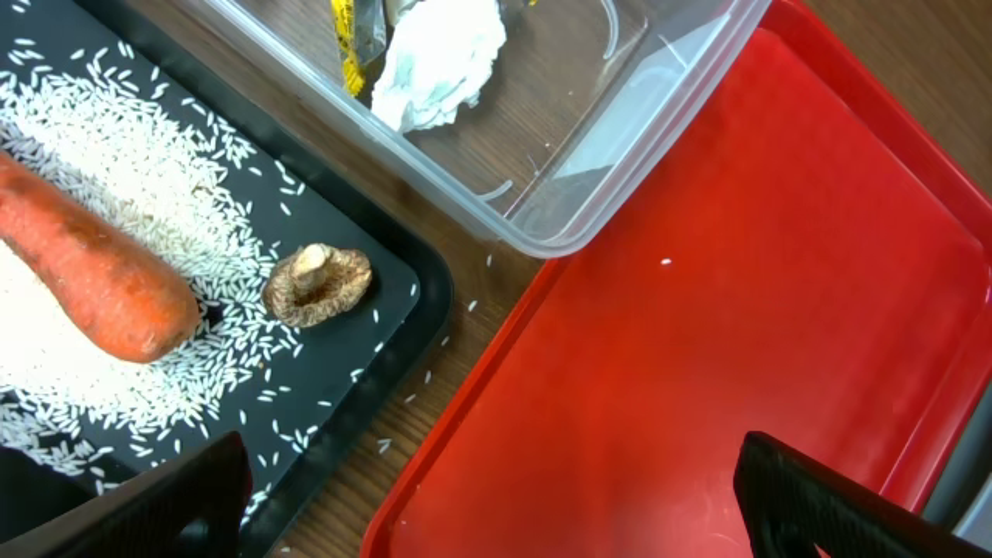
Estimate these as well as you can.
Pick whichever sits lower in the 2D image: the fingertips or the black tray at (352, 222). The fingertips.
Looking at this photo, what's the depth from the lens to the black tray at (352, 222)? 0.243 meters.
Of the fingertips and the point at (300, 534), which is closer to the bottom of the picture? The point at (300, 534).
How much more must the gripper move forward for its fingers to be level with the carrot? 0.095 meters.
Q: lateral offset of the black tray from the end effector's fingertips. 0.069 meters left.
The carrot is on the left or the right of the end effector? Left.
